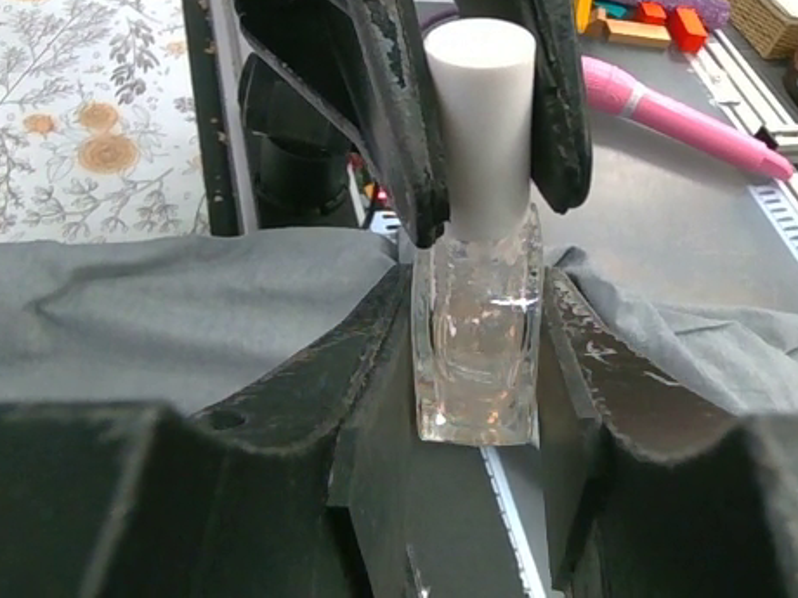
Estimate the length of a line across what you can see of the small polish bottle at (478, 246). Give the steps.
Physical size ≈ 7.0 cm
Endpoints: (469, 444), (489, 20)
Size in pixels = √((489 − 469)² + (444 − 20)²) = 424 px
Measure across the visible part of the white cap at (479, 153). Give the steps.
Physical size ≈ 3.2 cm
Endpoints: (479, 19), (479, 240)
Size in pixels = 240 − 19 = 221 px
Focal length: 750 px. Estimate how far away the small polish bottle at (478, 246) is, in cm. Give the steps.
Depth = focal length × physical size / size in pixels = 750 × 7.0 / 424 = 12.4 cm
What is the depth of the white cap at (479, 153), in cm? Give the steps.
Depth = focal length × physical size / size in pixels = 750 × 3.2 / 221 = 10.9 cm
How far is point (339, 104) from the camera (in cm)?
12.2
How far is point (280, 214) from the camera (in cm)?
52.7
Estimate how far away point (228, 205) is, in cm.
53.9
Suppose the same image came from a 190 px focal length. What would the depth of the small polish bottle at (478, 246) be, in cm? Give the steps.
Depth = focal length × physical size / size in pixels = 190 × 7.0 / 424 = 3.1 cm
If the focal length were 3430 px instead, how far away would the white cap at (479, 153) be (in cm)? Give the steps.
Depth = focal length × physical size / size in pixels = 3430 × 3.2 / 221 = 49.7 cm
